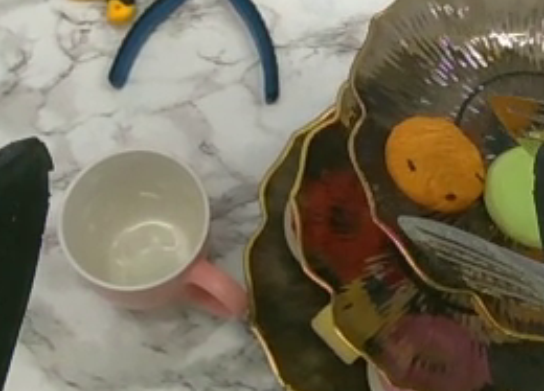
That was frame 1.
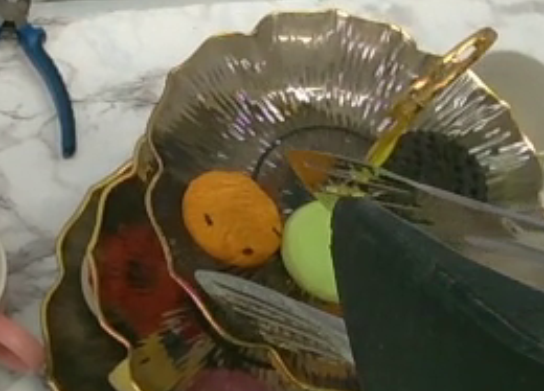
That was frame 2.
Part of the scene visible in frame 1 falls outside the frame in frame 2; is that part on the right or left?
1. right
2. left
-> 2
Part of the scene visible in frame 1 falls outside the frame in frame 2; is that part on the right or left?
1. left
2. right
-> 1
